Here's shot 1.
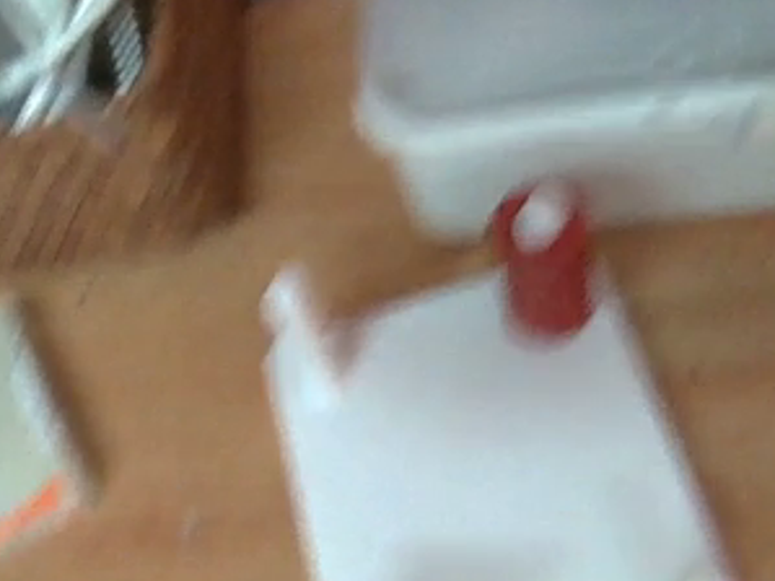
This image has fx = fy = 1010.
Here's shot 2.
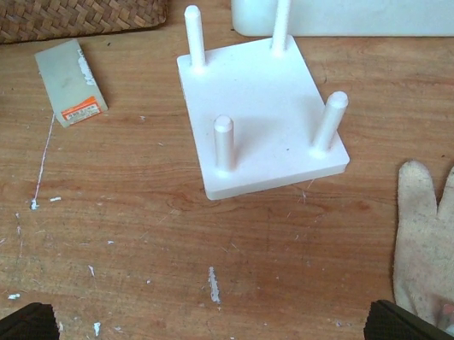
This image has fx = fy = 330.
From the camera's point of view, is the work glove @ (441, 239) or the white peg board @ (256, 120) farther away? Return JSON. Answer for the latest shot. {"result": "white peg board"}
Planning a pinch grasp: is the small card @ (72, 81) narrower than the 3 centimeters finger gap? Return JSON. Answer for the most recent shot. {"result": false}
